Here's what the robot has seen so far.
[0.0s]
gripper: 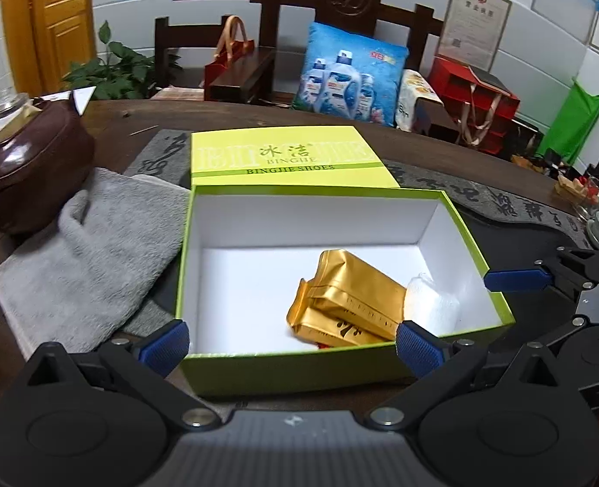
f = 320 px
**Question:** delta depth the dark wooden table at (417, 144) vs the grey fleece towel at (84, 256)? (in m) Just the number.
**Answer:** 0.31

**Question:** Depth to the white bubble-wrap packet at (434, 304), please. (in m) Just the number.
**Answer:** 0.29

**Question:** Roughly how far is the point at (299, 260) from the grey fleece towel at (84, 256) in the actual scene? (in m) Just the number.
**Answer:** 0.26

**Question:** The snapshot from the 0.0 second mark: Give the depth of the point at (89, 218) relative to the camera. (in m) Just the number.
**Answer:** 0.38

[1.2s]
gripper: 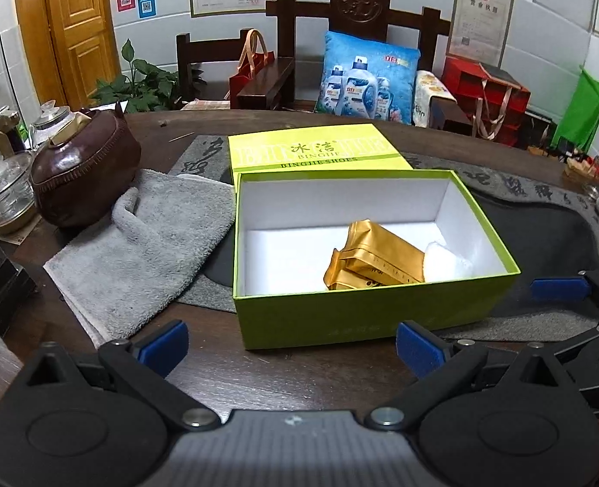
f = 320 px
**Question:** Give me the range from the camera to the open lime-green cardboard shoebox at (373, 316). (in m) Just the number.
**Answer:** 0.29

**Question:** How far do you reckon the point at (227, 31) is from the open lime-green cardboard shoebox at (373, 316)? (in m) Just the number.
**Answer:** 1.62

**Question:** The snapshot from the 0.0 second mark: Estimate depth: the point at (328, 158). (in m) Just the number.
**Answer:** 0.48

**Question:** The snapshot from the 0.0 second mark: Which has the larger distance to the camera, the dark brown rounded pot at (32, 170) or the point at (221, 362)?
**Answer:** dark brown rounded pot at (32, 170)

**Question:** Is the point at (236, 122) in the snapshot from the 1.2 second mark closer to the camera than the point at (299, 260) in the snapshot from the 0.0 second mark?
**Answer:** No

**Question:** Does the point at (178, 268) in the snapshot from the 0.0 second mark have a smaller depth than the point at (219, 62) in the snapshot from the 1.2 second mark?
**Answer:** Yes

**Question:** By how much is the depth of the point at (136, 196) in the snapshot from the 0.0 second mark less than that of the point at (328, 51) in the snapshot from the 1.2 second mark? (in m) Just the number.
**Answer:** 0.75

